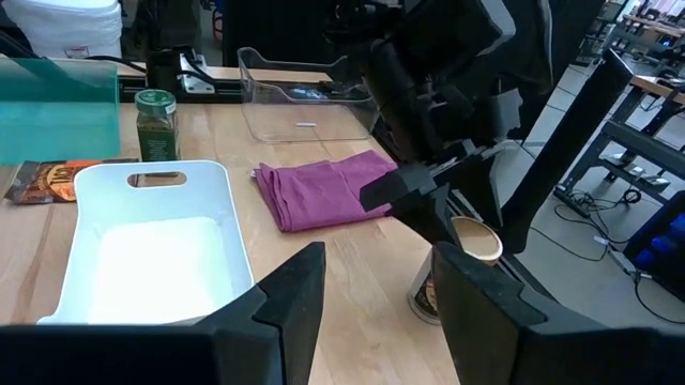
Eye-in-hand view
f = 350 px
* **pre-approach TCP alignment for the green-lidded jar:** 236mm to the left, 16mm up
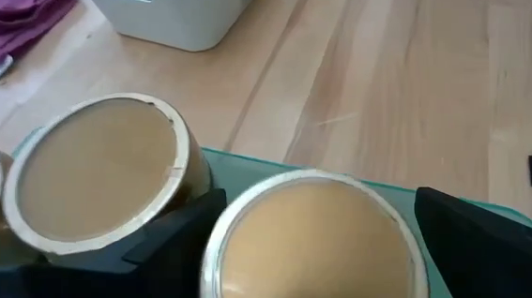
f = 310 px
* **pre-approach TCP alignment for the purple cloth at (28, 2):** 275mm to the left, 92mm up
